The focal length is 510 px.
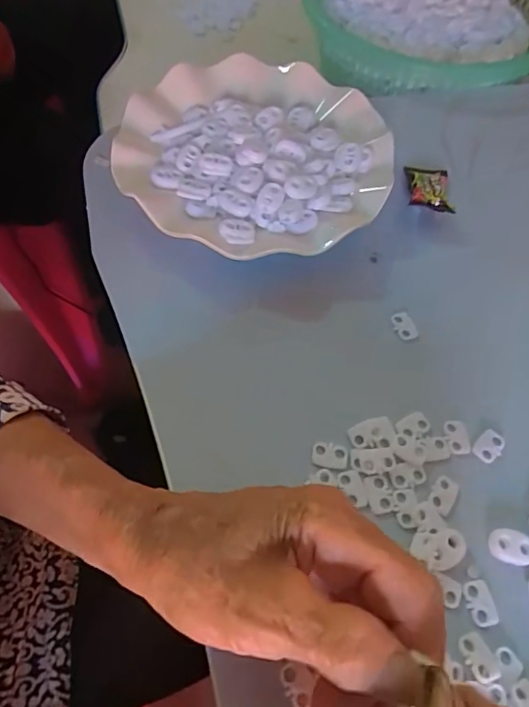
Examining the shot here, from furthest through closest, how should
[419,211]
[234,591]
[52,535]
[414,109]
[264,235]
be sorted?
[414,109] → [419,211] → [264,235] → [52,535] → [234,591]

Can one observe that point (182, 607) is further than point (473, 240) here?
No

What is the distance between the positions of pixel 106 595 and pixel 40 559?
4.88 inches

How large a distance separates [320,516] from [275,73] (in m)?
0.348

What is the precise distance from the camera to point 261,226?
1.014ft

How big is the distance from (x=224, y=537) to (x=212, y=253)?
16.7 cm

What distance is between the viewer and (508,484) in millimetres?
263

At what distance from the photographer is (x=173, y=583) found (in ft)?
0.579

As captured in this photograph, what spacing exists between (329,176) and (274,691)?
0.280m

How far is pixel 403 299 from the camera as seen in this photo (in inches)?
12.62

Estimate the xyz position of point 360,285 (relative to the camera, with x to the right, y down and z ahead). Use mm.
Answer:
(58, -41, 305)

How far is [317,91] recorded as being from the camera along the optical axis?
38.5 cm

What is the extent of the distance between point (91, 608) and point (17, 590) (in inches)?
5.89

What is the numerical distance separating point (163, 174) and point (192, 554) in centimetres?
23.9

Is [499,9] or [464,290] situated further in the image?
[499,9]

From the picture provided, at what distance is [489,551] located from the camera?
0.246 meters

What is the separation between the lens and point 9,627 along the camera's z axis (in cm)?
31.8

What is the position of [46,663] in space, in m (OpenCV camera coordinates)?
(-0.143, 0.202, 0.345)

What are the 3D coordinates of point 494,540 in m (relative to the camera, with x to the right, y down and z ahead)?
(0.110, 0.089, 0.248)

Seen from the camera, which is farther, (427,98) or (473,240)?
(427,98)

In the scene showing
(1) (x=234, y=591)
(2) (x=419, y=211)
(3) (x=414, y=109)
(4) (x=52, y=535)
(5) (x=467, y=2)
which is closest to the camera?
(1) (x=234, y=591)

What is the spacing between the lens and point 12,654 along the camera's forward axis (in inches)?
12.03

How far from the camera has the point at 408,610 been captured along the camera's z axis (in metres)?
0.174
